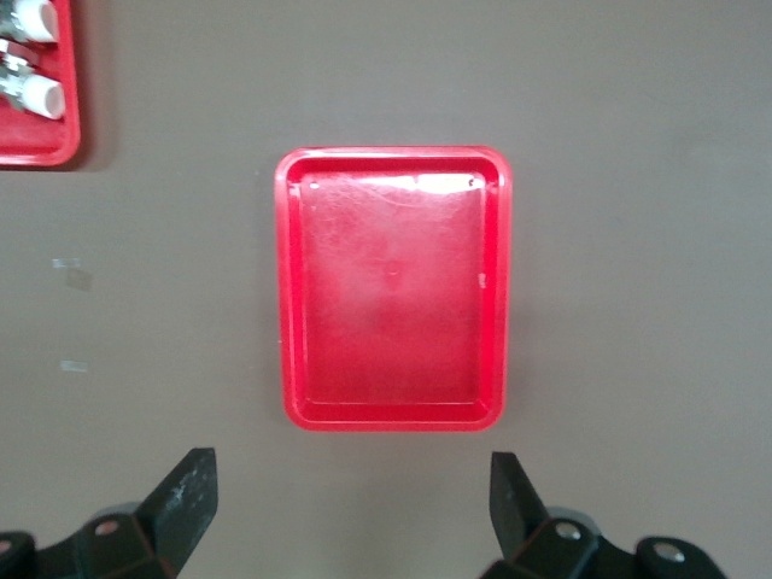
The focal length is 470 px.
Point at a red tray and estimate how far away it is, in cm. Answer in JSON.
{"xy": [395, 232], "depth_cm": 55.5}
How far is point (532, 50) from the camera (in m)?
0.523
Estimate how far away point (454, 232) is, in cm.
55.4
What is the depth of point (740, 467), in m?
0.592
